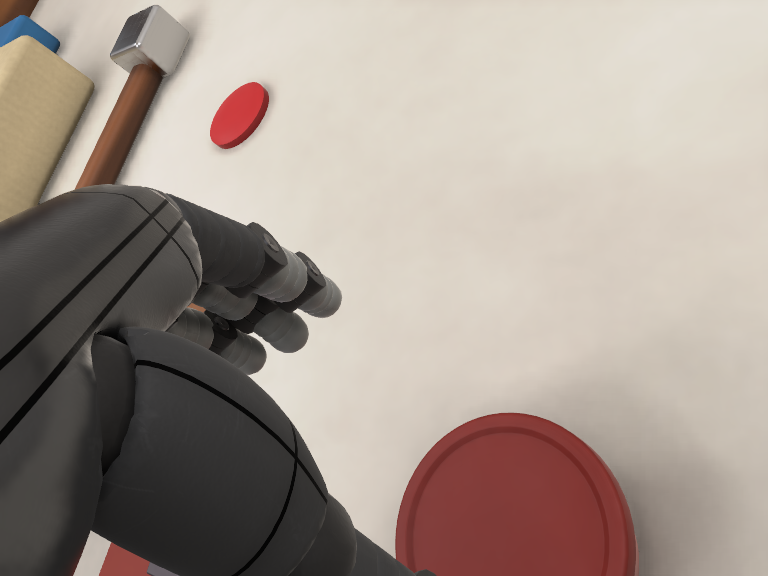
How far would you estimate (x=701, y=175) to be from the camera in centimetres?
27.2

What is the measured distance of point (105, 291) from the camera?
0.080 m

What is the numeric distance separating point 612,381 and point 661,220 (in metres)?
0.073

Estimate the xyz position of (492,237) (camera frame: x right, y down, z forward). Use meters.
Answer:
(0.054, -0.025, 0.323)

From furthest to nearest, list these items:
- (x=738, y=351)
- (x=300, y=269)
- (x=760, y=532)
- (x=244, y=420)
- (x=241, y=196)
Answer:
(x=241, y=196) → (x=738, y=351) → (x=760, y=532) → (x=300, y=269) → (x=244, y=420)

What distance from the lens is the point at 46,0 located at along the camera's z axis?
3.523ft

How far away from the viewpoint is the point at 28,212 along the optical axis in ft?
0.301

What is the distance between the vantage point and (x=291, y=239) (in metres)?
0.417

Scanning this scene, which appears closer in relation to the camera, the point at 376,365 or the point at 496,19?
the point at 376,365

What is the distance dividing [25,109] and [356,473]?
0.596 metres

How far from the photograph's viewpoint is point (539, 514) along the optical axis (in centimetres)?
20.3

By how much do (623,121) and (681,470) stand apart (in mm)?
164

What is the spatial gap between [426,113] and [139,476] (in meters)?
0.349

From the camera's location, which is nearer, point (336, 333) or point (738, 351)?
point (738, 351)

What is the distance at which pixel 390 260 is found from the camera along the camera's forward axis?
1.172 ft

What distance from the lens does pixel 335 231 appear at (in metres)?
0.395

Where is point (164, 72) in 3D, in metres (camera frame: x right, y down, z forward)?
(-0.216, -0.212, 0.634)

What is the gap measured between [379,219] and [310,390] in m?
0.106

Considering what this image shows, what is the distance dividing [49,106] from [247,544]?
0.752 meters

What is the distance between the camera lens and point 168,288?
95 mm

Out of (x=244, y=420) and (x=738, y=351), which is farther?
(x=738, y=351)

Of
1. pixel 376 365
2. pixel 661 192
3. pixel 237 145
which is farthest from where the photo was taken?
pixel 237 145

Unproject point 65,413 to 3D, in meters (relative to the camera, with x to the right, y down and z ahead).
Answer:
(-0.031, 0.012, 0.062)
